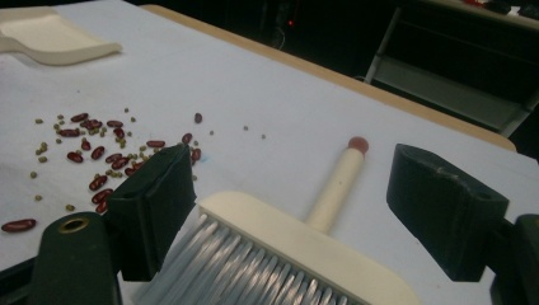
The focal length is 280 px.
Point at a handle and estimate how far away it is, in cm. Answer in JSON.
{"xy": [320, 219], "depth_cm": 23.3}
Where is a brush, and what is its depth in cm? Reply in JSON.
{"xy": [252, 257], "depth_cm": 19.7}
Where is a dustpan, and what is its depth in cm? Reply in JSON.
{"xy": [40, 34], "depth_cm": 40.3}
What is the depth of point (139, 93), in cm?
33.2
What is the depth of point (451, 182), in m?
0.071
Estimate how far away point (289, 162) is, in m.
0.284
